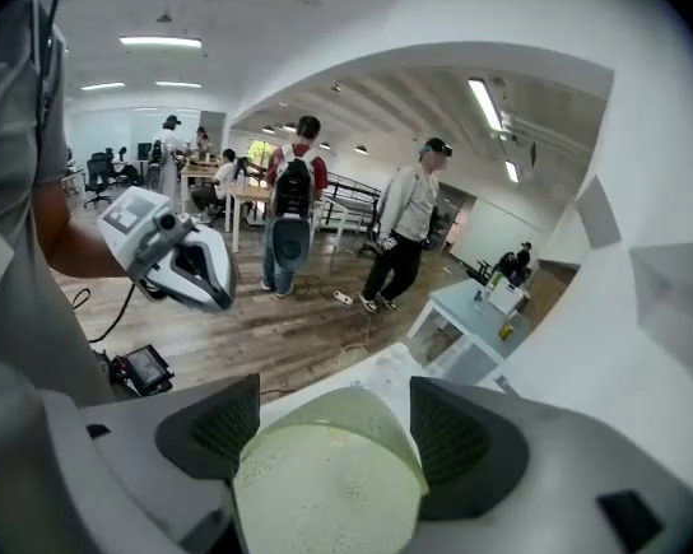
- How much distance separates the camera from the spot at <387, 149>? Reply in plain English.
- The depth of the spot at <387, 149> is 220.9 in.
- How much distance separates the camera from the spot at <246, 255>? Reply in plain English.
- The depth of the spot at <246, 255> is 89.1 in.
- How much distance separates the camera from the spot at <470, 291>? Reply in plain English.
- The depth of the spot at <470, 291> is 63.2 in.
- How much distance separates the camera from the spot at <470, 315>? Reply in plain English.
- The depth of the spot at <470, 315> is 48.0 in.
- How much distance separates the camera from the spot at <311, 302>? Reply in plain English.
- The depth of the spot at <311, 302> is 77.0 in.
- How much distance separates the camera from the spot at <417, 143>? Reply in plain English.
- The depth of the spot at <417, 143> is 201.4 in.
